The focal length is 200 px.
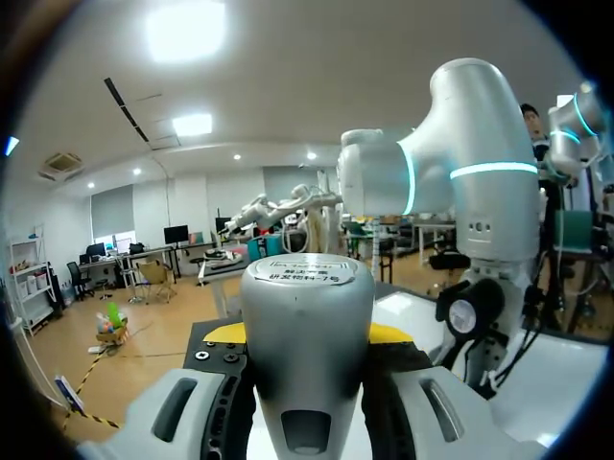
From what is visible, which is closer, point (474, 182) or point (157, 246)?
point (474, 182)

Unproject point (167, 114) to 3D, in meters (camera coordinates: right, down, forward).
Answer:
(-1.918, -1.631, 1.804)

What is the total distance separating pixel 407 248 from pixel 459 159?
4559 mm

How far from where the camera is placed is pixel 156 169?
329.1 centimetres

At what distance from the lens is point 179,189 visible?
13.285ft

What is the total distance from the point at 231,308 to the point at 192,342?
5.745 ft

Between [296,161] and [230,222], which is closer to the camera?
[230,222]

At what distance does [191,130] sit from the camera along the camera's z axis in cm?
241.4

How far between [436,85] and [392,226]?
169.84 inches

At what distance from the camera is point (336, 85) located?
6.670ft

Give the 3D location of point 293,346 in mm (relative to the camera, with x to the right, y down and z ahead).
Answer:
(-7, 39, 64)

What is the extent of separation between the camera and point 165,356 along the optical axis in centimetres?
125.4

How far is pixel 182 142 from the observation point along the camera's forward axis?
274.6 cm

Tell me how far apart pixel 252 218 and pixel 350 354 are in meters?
1.490

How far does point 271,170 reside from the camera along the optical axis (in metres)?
4.945

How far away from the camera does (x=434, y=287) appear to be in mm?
2250

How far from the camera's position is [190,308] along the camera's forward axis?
2404 mm

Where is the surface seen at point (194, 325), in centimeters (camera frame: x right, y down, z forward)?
(-35.4, 26.5, 49.6)

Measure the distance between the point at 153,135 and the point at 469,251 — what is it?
3.669m

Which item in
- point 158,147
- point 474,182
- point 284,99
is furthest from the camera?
point 158,147

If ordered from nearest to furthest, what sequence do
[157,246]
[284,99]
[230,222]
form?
[230,222]
[284,99]
[157,246]

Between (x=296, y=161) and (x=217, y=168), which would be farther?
(x=296, y=161)

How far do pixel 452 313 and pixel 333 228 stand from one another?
2186mm
